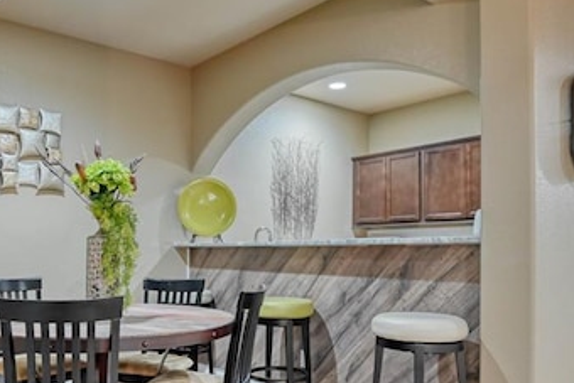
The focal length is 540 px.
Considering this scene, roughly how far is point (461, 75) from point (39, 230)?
294 centimetres

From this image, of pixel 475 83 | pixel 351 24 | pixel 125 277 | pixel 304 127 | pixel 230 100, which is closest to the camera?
pixel 125 277

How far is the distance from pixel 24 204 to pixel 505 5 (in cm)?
317

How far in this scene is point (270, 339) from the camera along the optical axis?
3.41 meters

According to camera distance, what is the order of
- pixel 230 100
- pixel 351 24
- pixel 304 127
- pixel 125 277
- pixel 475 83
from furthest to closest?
1. pixel 304 127
2. pixel 230 100
3. pixel 351 24
4. pixel 475 83
5. pixel 125 277

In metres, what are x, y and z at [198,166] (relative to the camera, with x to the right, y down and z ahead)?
(-0.80, -0.22, 4.73)

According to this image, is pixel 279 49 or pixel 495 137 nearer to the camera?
pixel 495 137

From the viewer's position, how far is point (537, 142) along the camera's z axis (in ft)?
8.29

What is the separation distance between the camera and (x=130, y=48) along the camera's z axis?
436cm

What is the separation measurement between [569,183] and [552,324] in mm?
676

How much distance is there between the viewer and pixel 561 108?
272 cm

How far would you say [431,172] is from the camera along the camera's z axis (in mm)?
5866

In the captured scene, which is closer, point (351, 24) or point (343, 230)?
point (351, 24)

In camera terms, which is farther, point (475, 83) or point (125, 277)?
point (475, 83)

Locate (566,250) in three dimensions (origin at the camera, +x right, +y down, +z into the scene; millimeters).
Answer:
(1277, 290, 2690)

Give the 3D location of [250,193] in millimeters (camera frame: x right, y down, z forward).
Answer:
(-394, 29, 5576)

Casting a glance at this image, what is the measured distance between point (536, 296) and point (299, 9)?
239 cm

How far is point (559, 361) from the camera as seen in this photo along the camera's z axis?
260 cm

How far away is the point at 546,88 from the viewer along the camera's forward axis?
2.62m

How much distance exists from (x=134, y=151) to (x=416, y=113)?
3.48m

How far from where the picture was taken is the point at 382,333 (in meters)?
2.55

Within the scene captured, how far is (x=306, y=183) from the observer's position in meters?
6.07

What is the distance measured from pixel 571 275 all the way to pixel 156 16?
2.98 metres
